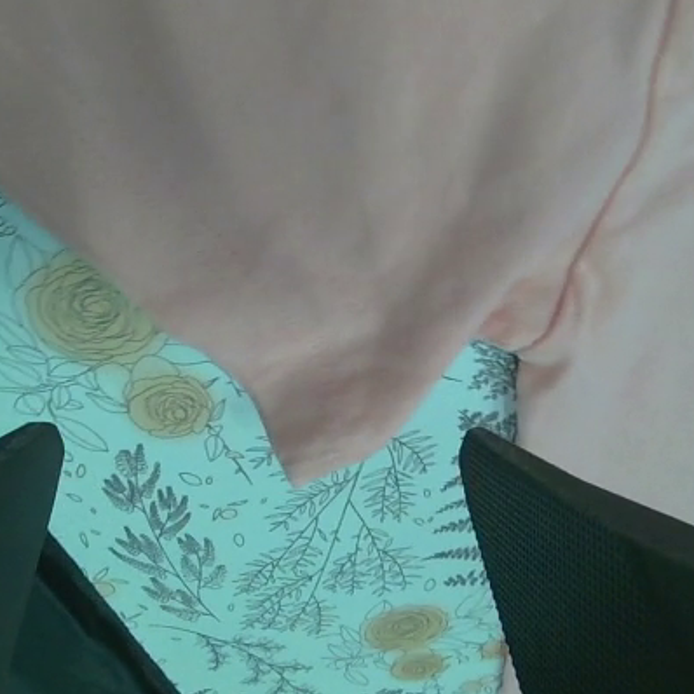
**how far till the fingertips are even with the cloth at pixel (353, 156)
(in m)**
0.059 m.

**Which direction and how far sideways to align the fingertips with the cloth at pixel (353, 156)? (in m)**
Right by 0.023 m.

